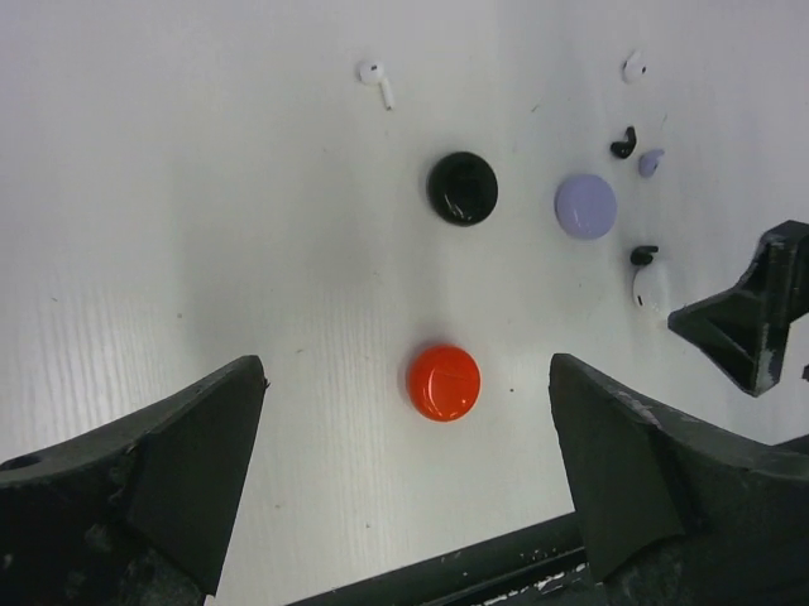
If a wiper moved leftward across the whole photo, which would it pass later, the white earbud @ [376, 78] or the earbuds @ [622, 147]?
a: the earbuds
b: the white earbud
b

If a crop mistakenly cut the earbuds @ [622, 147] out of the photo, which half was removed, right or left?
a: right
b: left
a

